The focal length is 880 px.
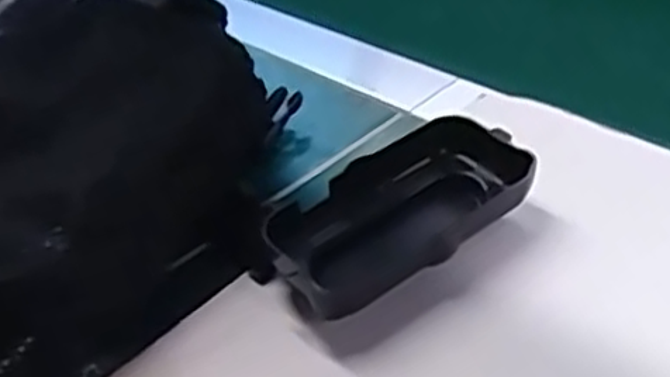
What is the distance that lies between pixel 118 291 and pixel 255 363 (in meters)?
0.064

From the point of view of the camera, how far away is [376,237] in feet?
1.165

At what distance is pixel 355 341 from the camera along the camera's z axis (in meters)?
0.321

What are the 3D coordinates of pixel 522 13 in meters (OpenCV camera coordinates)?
(0.207, -0.193, 0.980)

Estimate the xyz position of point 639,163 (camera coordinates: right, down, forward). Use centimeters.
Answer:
(13.0, -1.0, 38.0)

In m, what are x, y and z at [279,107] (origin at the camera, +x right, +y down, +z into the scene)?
(-0.027, -0.040, 0.429)

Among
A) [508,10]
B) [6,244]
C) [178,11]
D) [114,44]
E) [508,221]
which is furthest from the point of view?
[508,10]

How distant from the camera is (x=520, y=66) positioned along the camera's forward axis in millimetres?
1044

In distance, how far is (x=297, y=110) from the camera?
17.28 inches

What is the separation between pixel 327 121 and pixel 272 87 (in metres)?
0.036

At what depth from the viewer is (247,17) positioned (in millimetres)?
504

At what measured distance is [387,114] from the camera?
1.482ft

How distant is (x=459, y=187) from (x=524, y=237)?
0.117 ft

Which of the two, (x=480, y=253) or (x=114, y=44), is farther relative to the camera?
(x=114, y=44)

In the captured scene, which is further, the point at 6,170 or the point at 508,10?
the point at 508,10

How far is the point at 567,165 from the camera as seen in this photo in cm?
38.1

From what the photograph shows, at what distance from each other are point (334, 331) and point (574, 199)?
0.121m

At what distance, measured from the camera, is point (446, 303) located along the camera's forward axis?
33.2 centimetres

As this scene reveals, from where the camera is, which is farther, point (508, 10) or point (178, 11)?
point (508, 10)

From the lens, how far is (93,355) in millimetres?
330

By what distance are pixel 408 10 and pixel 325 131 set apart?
23.02 inches

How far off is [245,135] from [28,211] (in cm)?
10.9

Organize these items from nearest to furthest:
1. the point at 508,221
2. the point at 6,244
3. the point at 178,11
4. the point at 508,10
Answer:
the point at 6,244 < the point at 508,221 < the point at 178,11 < the point at 508,10
